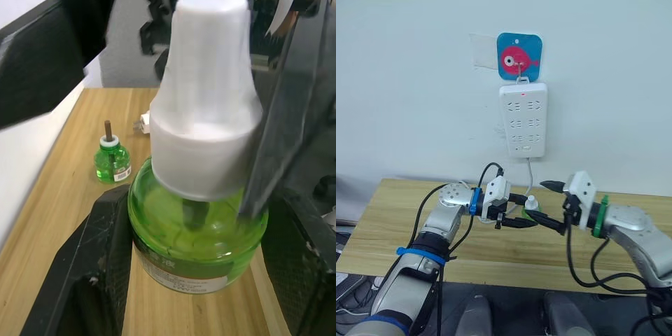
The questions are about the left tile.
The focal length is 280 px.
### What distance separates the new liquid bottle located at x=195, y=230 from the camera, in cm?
6.8cm

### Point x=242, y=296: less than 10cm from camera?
nope

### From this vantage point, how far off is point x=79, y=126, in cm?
45.0cm

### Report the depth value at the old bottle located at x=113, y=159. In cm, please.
32.5cm

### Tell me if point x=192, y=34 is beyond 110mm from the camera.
nope

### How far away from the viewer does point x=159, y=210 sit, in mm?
71mm

